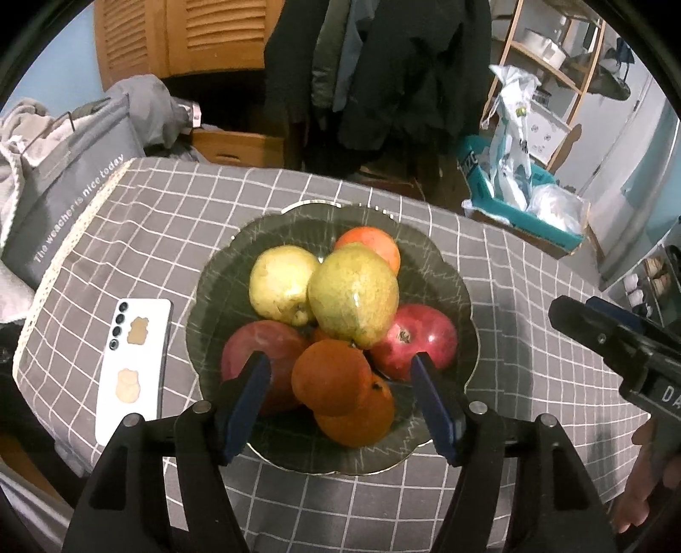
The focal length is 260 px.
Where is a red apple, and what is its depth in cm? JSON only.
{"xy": [419, 329], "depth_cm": 18.6}
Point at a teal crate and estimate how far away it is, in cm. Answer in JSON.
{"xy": [471, 146], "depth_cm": 52.4}
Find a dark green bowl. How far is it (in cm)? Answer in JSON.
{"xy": [289, 440], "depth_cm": 16.6}
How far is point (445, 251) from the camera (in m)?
0.301
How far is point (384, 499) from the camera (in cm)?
16.3
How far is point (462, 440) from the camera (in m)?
0.062
